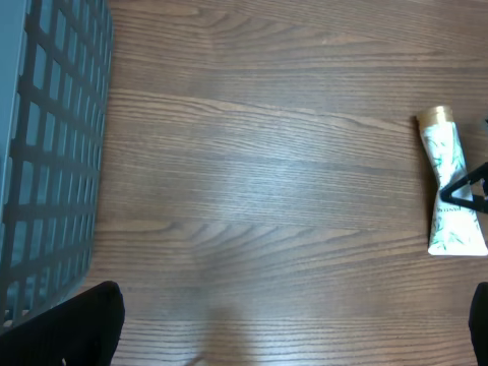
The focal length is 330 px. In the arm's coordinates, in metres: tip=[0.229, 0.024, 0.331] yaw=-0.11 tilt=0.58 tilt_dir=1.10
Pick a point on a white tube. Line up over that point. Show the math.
White tube: pixel (455, 234)
Spot straight below the gripper: (229, 231)
Offset right in the image: about 0.304 m
Offset up in the image: about -0.003 m
Image right, in the arm's axes = (cos(yaw), sin(yaw)) = (cos(-0.11), sin(-0.11)) = (0.994, -0.110)
Image up, in the arm's axes = (-sin(yaw), cos(yaw)) = (0.110, 0.994)
Move = offset right * image right + offset up * image up = 0.304 * (0.994, -0.110) + (-0.003) * (0.110, 0.994) = (0.302, -0.036) m
Goal = tip + move = (0.229, 0.024) + (0.302, -0.036) = (0.531, -0.012) m
Distance to move = sqrt(0.302^2 + (-0.036)^2) = 0.304 m
Lined up already (within 0.02 m)? 0.304 >= 0.02, so no
